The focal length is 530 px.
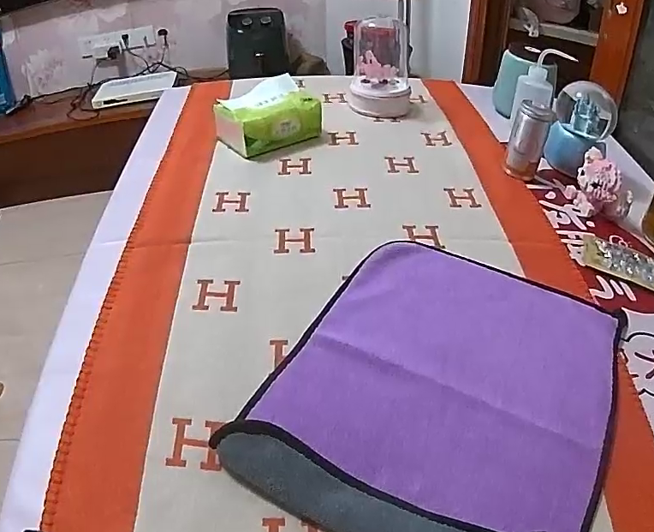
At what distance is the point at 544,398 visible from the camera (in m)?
0.430

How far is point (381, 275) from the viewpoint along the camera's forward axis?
1.785ft

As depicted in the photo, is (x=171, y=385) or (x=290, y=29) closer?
(x=171, y=385)

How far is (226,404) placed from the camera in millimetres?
420

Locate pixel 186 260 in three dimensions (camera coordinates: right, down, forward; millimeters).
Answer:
(-154, -9, 569)

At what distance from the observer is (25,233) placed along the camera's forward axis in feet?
6.184

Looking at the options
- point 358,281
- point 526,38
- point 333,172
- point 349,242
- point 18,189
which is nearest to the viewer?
point 358,281

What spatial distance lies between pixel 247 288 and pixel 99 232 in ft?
0.739

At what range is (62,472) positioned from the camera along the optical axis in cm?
36.0

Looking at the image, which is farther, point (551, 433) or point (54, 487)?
point (551, 433)

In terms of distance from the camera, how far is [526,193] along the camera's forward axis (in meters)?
0.710

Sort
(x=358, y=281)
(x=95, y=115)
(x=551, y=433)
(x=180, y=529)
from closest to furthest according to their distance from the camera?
(x=180, y=529)
(x=551, y=433)
(x=358, y=281)
(x=95, y=115)

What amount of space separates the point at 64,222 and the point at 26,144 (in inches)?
15.22

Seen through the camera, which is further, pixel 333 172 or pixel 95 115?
pixel 95 115

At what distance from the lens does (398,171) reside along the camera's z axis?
72.8 cm

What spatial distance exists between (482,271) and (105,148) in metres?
1.797

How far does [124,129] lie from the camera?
6.246ft

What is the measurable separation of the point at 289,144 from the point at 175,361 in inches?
16.74

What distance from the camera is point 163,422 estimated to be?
1.325ft

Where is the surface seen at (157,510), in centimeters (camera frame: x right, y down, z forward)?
(-12.5, 17.6, 34.2)

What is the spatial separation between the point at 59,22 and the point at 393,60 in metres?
1.835

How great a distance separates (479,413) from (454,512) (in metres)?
0.096

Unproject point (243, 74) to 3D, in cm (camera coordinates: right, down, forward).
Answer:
(-30.7, -76.8, 196.5)
